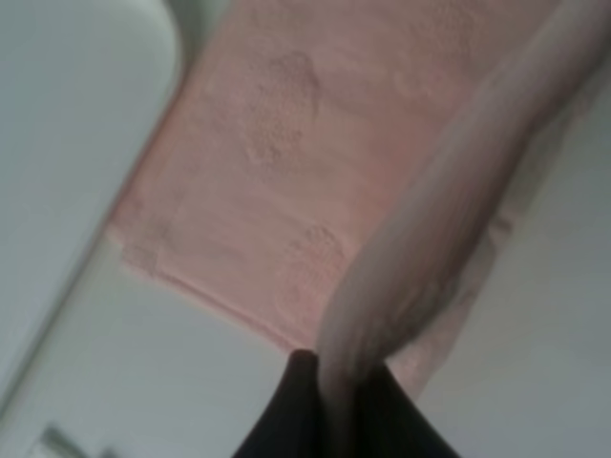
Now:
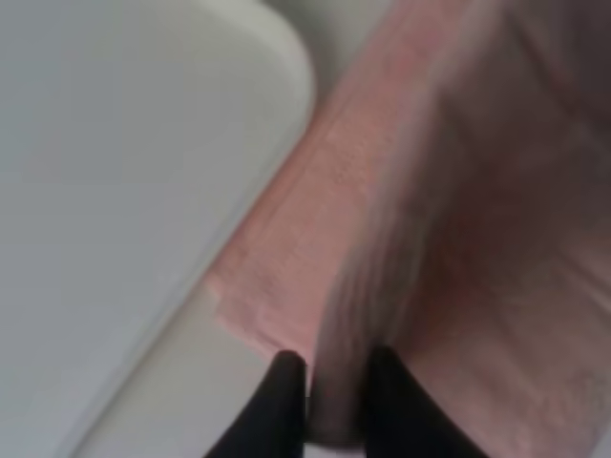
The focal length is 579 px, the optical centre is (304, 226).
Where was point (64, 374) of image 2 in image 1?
out of view
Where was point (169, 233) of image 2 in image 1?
[71, 194]
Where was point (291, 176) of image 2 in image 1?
[175, 129]
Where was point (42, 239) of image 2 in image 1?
out of view
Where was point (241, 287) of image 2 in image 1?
[140, 235]
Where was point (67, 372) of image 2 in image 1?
out of view
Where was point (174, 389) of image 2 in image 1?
[91, 331]
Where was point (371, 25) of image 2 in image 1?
out of view
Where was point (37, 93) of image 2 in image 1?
out of view
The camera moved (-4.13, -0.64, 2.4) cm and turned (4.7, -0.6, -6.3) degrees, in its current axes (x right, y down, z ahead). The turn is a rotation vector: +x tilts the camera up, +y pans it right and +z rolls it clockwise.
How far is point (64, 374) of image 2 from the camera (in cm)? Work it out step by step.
Same point in image 1: out of view, so can't triangulate
Estimated depth ≈ 21.0 cm
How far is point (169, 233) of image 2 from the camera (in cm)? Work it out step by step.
Same point in image 1: (71, 194)
Lens distortion: small
Corrected for the turn = (71, 194) rotated by (-4.7, 0.6, 6.3) degrees = (81, 217)
Shift in x = 81 − 169 = -88 px
Pixels from centre = 81 − 304 = -223 px
Depth = (focal length × move right − pixels from centre × move ahead) / shift = (579 × (-4.13) − (-223) × 2.4) / (-88) = (-2391.27 − (-535.2)) / (-88) = -1856.07 / (-88) = 21.1 cm
